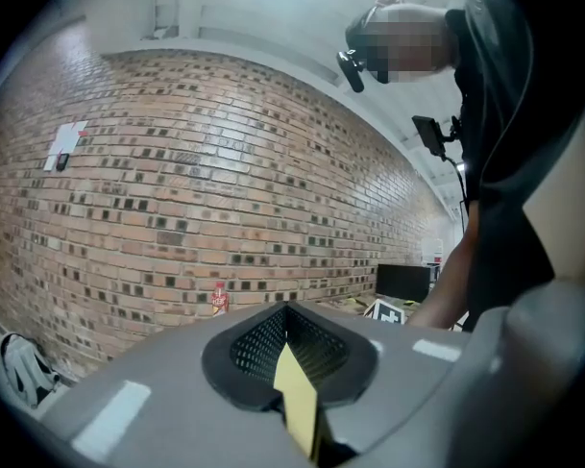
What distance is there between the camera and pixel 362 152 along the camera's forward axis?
107.1 cm

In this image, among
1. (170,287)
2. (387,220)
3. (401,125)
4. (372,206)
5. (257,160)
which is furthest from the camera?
(401,125)

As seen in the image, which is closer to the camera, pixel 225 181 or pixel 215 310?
pixel 215 310

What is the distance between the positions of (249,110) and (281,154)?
331 millimetres

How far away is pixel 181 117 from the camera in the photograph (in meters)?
0.485

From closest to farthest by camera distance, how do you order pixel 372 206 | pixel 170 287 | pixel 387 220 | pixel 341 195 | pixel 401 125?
1. pixel 170 287
2. pixel 341 195
3. pixel 372 206
4. pixel 387 220
5. pixel 401 125

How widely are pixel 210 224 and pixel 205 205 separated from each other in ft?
0.282

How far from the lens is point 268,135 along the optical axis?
69.1 centimetres

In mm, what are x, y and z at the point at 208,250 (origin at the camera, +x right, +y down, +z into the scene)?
(-346, 68, 549)

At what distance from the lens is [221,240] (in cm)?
57.4

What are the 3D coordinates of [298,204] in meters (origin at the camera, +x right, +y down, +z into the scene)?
(0.030, -0.157, 0.750)

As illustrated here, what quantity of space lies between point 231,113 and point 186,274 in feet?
2.675

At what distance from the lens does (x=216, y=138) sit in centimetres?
57.0

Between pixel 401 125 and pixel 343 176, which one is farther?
pixel 401 125

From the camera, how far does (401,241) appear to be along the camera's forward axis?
127.4 cm

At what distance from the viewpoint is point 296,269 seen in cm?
72.4

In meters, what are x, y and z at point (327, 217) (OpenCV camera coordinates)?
(0.202, -0.096, 0.832)

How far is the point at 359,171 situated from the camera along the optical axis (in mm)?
1018

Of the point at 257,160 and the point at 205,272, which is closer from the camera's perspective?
the point at 205,272

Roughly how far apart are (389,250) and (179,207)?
1499 millimetres

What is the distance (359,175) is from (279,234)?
31.76 inches

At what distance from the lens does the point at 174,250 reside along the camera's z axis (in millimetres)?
485

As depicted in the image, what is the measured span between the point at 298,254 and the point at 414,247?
5.350 ft
